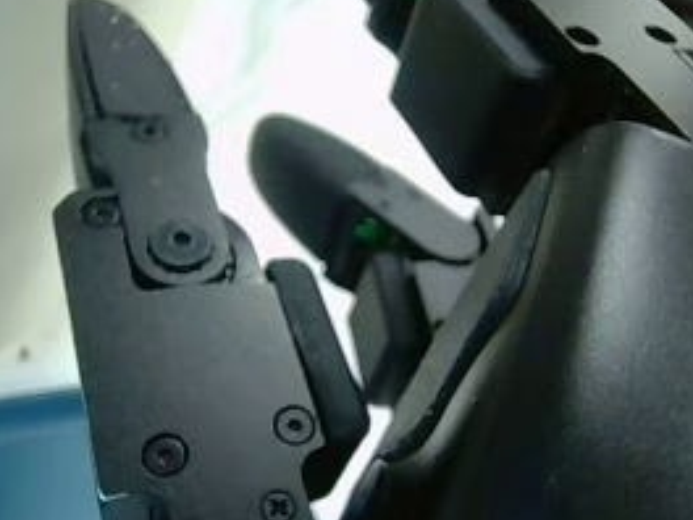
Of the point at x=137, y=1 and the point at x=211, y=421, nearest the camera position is the point at x=211, y=421.
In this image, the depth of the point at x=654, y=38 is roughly 10.2 cm.
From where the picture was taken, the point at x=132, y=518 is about 7.2 cm away.
